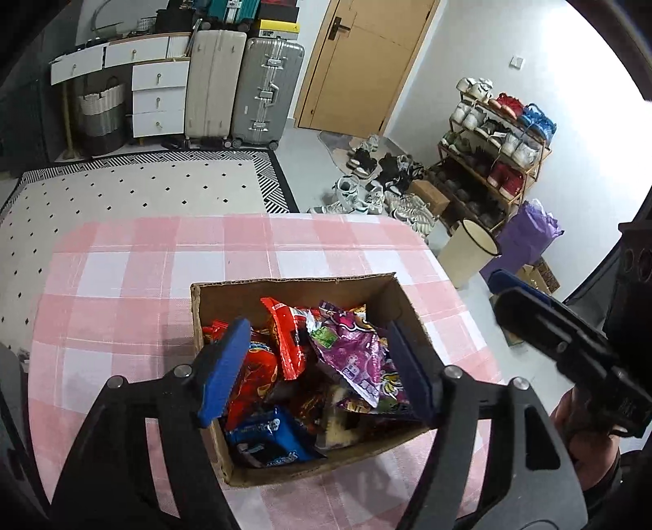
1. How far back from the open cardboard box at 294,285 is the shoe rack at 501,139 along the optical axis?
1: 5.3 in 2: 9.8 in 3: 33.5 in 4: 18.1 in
3
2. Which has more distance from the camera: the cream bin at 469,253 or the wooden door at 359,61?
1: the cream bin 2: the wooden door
2
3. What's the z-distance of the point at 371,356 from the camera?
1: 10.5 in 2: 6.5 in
2
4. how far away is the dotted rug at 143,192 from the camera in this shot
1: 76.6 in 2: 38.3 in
2
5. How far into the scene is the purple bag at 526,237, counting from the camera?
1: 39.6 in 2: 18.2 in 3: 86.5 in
1
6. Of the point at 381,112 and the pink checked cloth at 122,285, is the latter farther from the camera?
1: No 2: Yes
1
